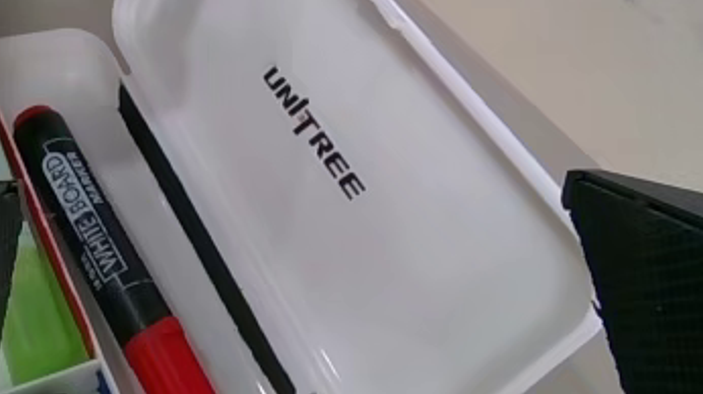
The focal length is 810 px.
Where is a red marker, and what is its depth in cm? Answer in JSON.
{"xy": [147, 330], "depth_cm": 21.8}
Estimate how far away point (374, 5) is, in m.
0.21
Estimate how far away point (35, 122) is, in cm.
25.9
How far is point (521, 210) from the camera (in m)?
0.18
